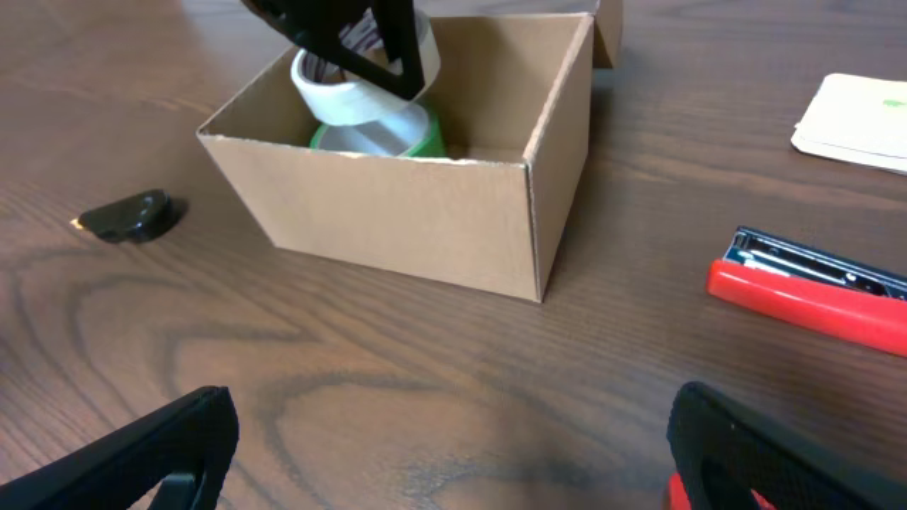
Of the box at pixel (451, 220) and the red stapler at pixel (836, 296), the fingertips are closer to the box.
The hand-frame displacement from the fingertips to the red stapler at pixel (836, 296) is 174 mm right, 32 mm down and 108 mm forward.
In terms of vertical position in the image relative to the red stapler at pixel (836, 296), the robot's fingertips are further down.
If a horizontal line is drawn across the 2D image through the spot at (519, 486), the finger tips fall above it.
